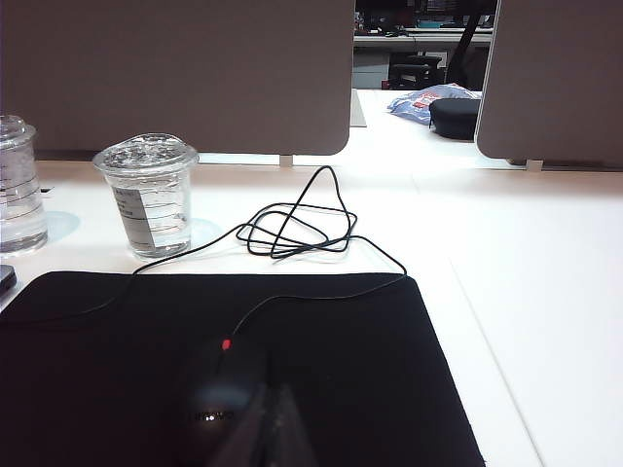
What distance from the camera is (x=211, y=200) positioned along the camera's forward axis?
1.982 ft

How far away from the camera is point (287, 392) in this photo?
0.296m

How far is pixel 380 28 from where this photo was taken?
3.931m

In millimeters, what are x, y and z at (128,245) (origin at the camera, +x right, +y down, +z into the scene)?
(-209, 15, 491)

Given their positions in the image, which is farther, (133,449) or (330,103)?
(330,103)

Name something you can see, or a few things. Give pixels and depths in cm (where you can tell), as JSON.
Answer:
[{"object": "loose cable", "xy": [293, 229]}, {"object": "labelled cup", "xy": [149, 195], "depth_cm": 42.0}]

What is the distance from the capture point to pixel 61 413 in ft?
0.921

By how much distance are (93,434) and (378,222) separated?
0.379 metres

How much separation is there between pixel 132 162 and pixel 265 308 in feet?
0.617

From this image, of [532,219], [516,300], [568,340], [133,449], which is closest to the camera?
[133,449]

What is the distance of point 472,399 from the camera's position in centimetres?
30.5

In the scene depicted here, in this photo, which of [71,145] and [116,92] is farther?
[71,145]

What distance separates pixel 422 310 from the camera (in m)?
0.386

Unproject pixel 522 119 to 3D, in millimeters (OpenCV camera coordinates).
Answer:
(320, -176, 694)

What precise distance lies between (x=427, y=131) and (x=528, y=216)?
0.431m

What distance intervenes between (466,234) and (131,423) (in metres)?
0.403

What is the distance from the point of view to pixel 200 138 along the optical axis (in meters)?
0.718

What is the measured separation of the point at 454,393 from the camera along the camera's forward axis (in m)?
0.303
